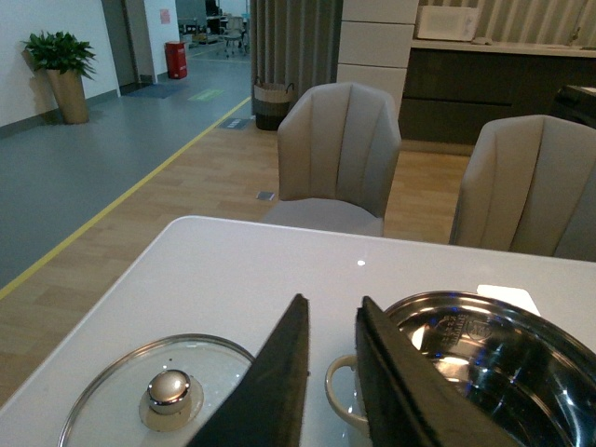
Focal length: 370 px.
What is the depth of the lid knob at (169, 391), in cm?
37.8
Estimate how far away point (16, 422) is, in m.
0.433
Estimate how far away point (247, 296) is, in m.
0.637
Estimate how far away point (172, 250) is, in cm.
74.9
